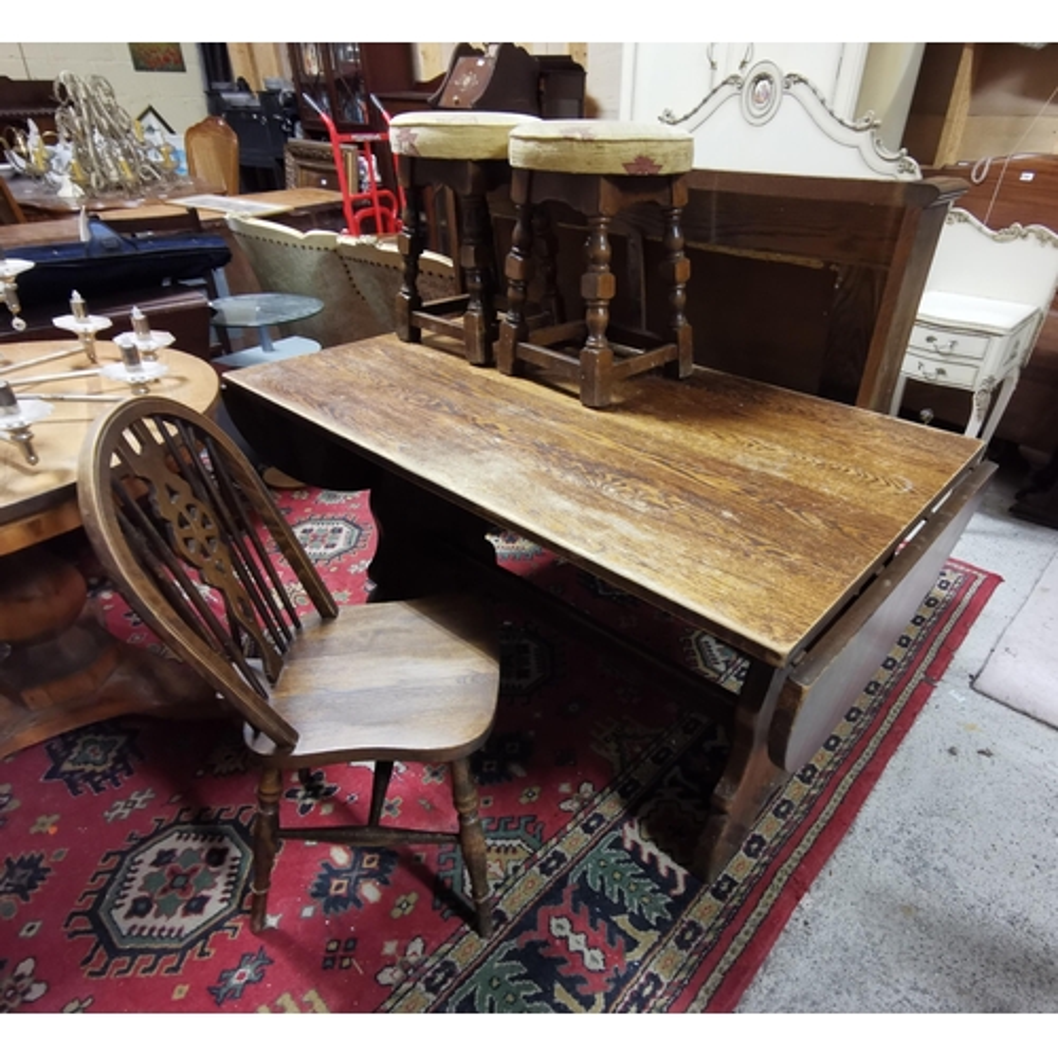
The upholstered stool located at (597, 195) length? Measure in m. Round it. Reply in plain English.

My estimate is 0.4 m.

Tell me how far into the scene the upholstered stool located at (597, 195) sits, measured from the camera. Measure in m. Round it. Reply in plain English.

Around 1.3 m.

